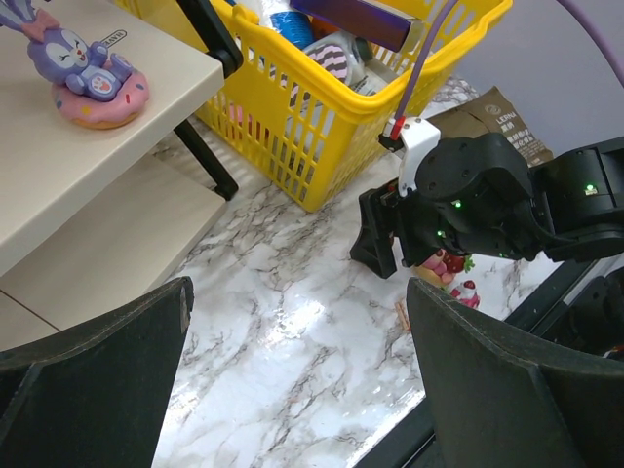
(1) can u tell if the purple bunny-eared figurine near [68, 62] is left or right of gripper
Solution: left
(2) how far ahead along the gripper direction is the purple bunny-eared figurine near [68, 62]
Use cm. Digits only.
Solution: 15.8
